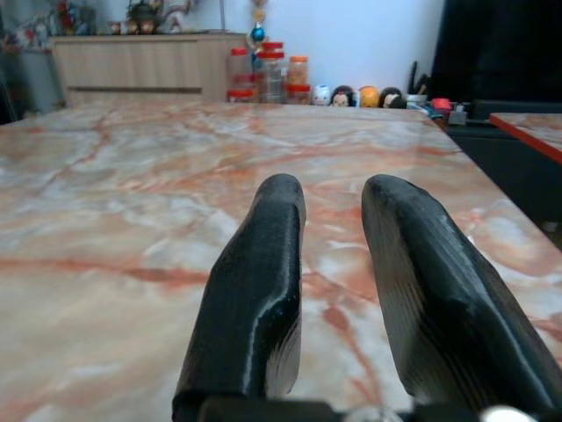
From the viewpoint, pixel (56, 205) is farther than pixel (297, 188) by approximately 30.4 cm.
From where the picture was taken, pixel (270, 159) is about 53.1 cm away.
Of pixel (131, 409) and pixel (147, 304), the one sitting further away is pixel (147, 304).
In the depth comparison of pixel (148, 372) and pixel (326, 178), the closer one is pixel (148, 372).
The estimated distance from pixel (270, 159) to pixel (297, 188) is 44.3 cm.
